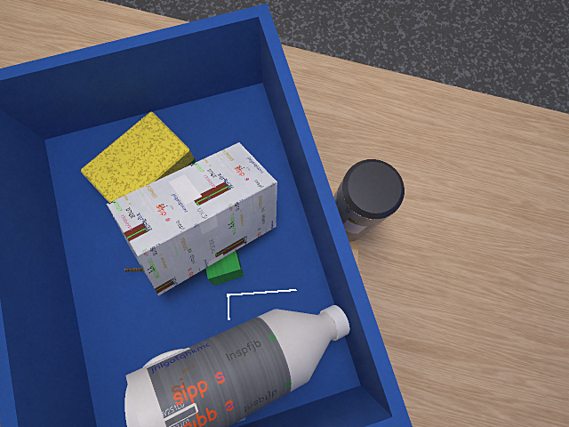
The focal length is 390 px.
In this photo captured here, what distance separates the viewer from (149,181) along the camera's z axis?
0.422 m

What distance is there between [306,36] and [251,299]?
109.5 cm

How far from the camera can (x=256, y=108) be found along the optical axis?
484 millimetres

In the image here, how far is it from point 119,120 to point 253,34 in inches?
7.91

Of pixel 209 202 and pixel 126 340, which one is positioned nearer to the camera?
pixel 209 202

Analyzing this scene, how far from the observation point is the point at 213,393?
0.919 feet

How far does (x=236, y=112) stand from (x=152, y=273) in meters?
0.234

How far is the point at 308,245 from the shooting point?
44.6 centimetres

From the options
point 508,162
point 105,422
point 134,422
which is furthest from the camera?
point 508,162

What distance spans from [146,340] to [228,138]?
25.0 centimetres

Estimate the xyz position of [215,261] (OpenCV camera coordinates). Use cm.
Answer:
(-7.1, 5.0, 39.9)

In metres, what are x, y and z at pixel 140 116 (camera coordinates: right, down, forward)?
(-0.179, -0.121, 0.478)

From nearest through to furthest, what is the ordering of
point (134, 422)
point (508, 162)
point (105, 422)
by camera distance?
point (134, 422)
point (105, 422)
point (508, 162)

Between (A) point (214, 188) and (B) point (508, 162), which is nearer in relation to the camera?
(A) point (214, 188)

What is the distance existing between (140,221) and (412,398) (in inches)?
13.20

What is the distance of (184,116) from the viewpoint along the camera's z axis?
0.479 meters

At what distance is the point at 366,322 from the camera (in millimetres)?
315

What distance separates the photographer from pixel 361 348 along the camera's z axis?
1.138 ft

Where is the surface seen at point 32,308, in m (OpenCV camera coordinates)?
(-0.229, 0.086, 0.352)

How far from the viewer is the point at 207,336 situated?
0.422m

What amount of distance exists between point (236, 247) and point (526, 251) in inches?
13.30

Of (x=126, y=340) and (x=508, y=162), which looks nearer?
(x=126, y=340)

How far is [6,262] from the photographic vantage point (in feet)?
1.098
